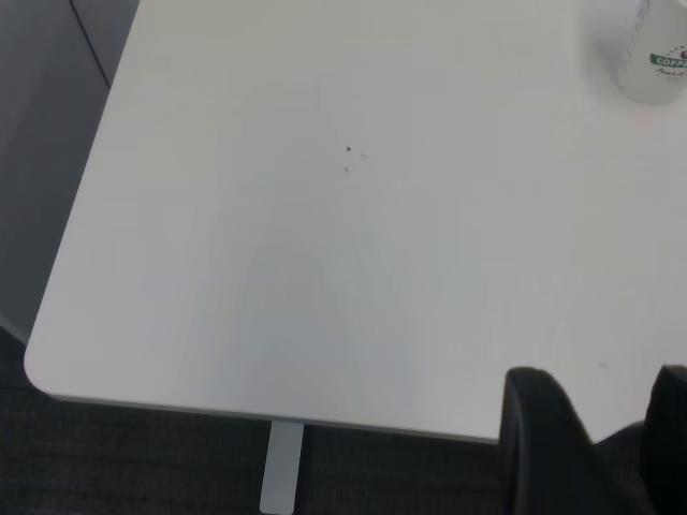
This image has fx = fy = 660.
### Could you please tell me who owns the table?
The photo can't show who owns the table.

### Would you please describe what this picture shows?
A mostly bare white table with rounded corners is seen from above, with a white coffee cup partly visible at the upper right, a dark floor below, and black gripper fingers at the lower right.

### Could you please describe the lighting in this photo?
Soft, fairly even and slightly dim.

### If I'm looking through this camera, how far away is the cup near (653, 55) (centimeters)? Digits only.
54.0

